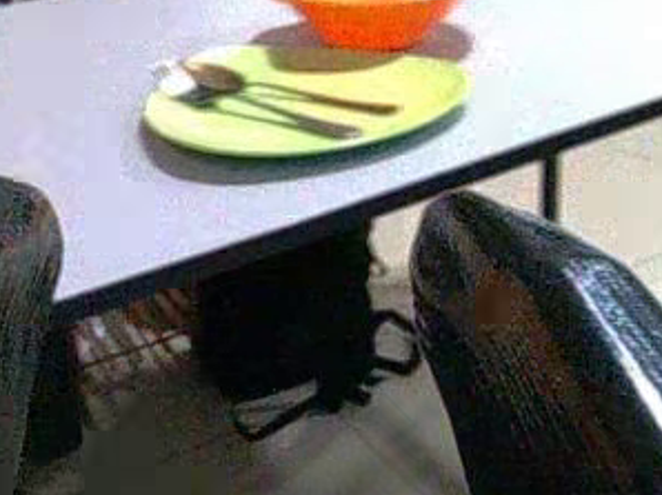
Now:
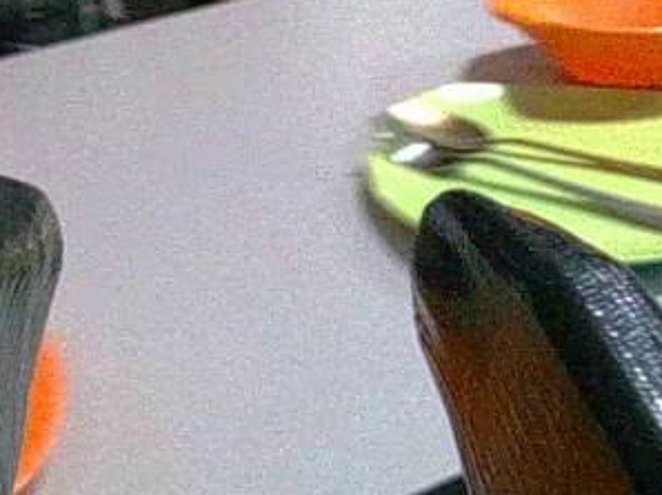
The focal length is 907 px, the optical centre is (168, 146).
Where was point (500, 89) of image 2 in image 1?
[266, 50]
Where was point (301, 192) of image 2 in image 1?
[95, 120]
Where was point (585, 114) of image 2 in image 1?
[323, 67]
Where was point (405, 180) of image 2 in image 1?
[172, 110]
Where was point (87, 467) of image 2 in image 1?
out of view
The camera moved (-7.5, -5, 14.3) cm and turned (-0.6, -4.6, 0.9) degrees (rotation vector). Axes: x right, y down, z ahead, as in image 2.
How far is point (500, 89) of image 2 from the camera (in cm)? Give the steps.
Same point in image 1: (266, 50)
Lens distortion: small
With the camera's turn undone = (266, 50) rotated by (0.6, 4.6, -0.9) degrees = (339, 37)
Shift in x = 339 − 500 = -161 px
Pixels from centre = 339 − 168 = 171 px
Depth = (focal length × move right − pixels from centre × move ahead) / shift = (907 × (-7.5) − 171 × 14.3) / (-161) = (-6802.5 − 2445.3) / (-161) = -9247.8 / (-161) = 57.4 cm
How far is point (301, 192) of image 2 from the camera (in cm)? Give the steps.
Same point in image 1: (95, 120)
Lens distortion: small
With the camera's turn undone = (95, 120) rotated by (0.6, 4.6, -0.9) degrees = (167, 111)
Shift in x = 167 − 301 = -134 px
Pixels from centre = 167 − 168 = -1 px
Depth = (focal length × move right − pixels from centre × move ahead) / shift = (907 × (-7.5) − (-1) × 14.3) / (-134) = (-6802.5 − (-14.3)) / (-134) = -6788.2 / (-134) = 50.7 cm
